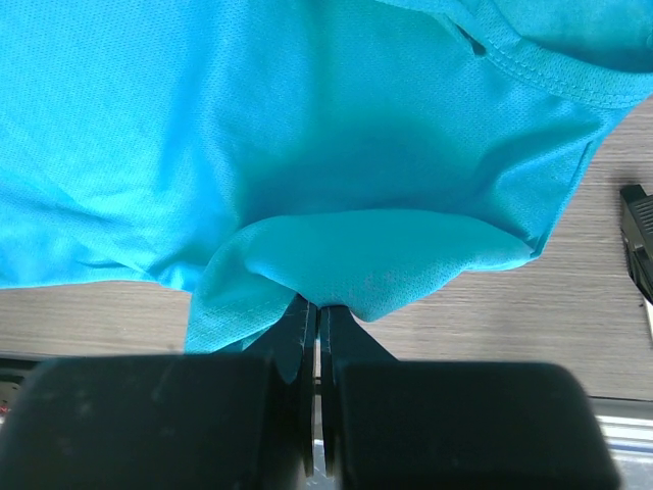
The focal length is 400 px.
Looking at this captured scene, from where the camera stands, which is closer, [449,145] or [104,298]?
[449,145]

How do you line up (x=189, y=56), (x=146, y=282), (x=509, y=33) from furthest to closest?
(x=146, y=282) → (x=189, y=56) → (x=509, y=33)

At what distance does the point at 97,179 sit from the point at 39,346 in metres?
0.263

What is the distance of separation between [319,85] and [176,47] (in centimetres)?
6.5

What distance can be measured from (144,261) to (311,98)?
0.165 m

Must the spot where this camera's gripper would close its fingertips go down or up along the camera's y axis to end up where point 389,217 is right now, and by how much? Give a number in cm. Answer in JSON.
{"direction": "up", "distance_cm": 3.0}

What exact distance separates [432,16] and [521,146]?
72 millimetres

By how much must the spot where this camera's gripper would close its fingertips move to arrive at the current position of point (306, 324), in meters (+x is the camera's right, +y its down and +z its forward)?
(-0.003, 0.002, -0.046)

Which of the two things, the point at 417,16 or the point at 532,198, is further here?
the point at 532,198

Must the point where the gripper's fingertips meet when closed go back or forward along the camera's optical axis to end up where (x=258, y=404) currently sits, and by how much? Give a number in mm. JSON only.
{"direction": "back", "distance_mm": 111}

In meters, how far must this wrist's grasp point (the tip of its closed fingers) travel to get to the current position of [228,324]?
0.048

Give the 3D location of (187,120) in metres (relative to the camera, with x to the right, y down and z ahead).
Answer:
(-0.070, -0.061, 0.197)

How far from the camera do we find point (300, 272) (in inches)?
5.68

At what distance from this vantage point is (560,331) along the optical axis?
0.288 m

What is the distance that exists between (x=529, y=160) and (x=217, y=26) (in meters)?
0.148

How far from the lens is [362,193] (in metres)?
0.214

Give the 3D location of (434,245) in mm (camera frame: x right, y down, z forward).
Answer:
(44, 0, 167)

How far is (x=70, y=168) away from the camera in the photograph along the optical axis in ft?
0.750

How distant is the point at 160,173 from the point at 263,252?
98 mm

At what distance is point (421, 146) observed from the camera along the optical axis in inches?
7.66

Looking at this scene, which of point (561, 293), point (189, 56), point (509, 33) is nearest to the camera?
point (509, 33)

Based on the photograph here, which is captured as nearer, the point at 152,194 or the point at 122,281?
the point at 152,194

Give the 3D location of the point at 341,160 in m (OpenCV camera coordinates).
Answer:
(0.007, -0.043, 0.205)

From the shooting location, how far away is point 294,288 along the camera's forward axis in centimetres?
13.8

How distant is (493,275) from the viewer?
0.255 m

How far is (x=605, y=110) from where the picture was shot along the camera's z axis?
162 mm

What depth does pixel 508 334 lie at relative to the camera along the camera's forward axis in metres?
0.298
